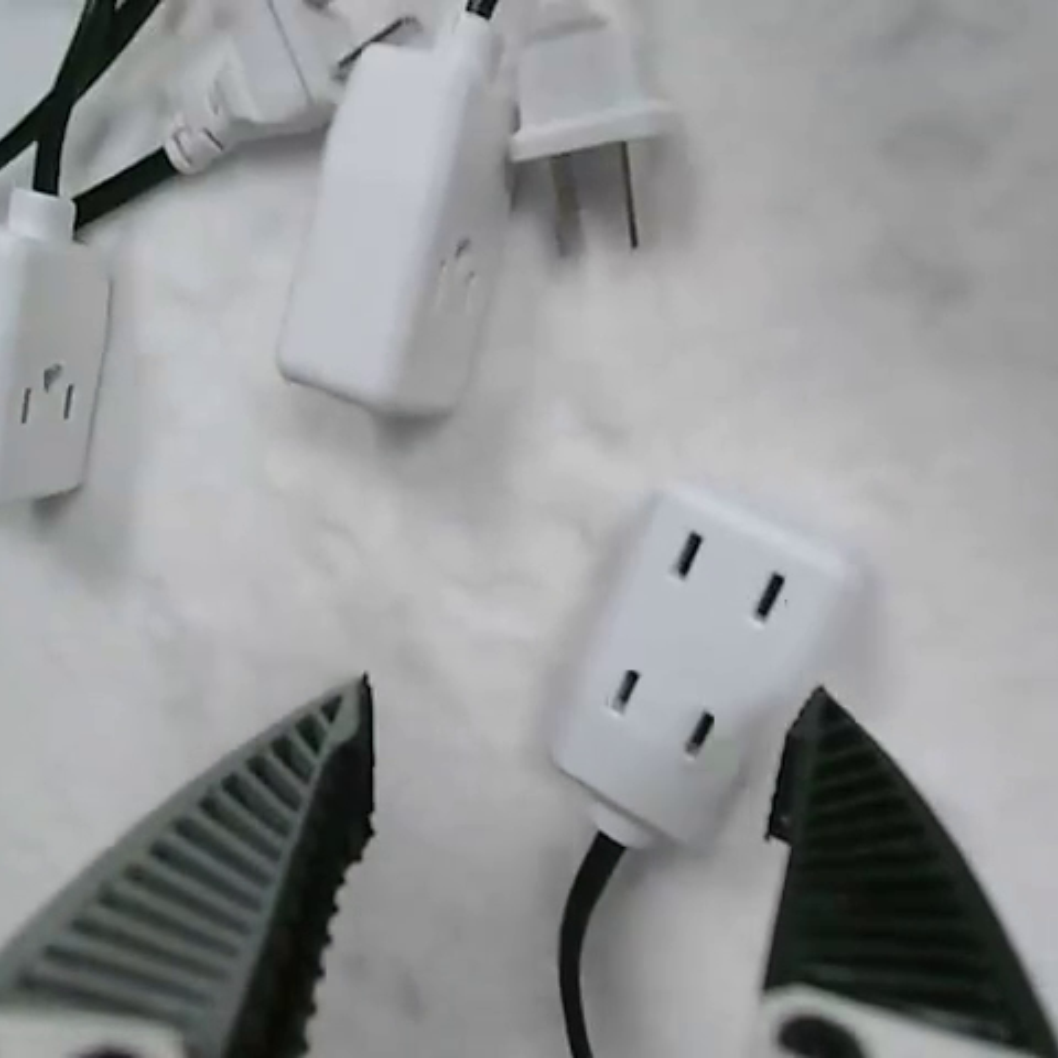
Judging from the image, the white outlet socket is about 49 millimetres long.
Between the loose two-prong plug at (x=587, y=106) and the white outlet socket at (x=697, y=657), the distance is 78 millimetres.
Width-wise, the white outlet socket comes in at 28 millimetres.
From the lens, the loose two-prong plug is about 137 millimetres away.
